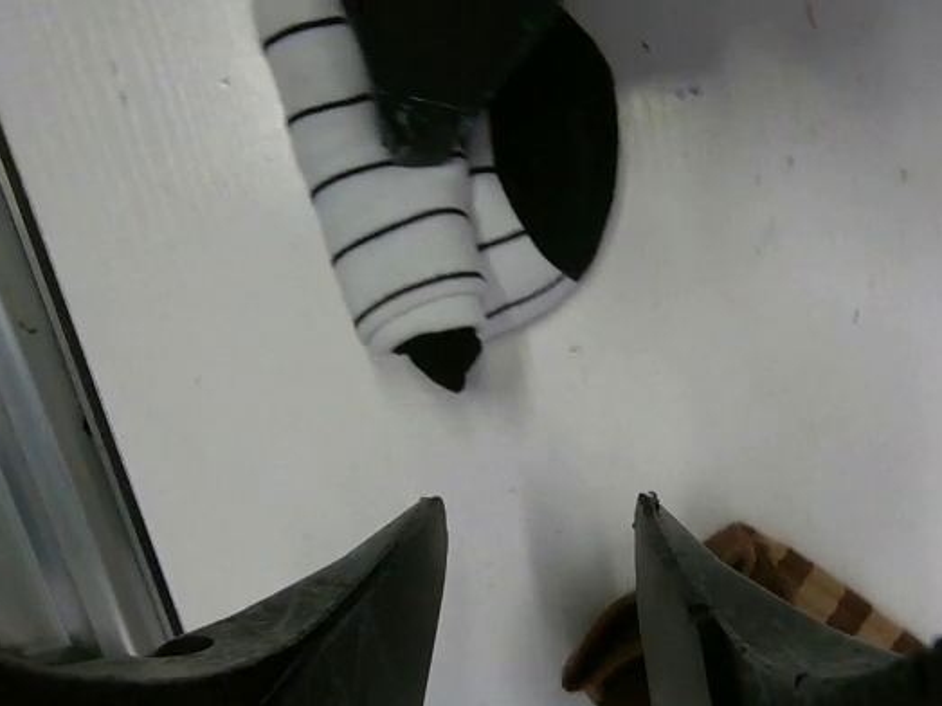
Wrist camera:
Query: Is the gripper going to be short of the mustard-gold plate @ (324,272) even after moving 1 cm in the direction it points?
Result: I don't see the mustard-gold plate anywhere in the frame.
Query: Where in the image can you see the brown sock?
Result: (782,570)
